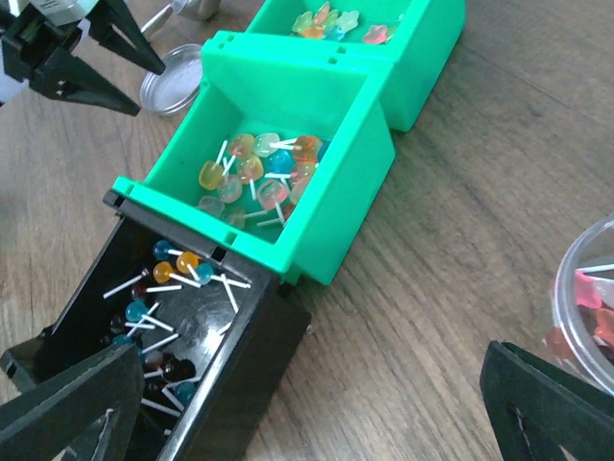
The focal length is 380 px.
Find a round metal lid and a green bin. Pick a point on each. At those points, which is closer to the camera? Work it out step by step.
Round metal lid: at (167, 93), depth ≈ 39.2 cm
Green bin: at (254, 93), depth ≈ 27.6 cm
Depths: 27.6 < 39.2
Answer: green bin
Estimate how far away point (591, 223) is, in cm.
19.9
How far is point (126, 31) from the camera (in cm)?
33.6
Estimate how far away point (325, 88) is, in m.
0.22
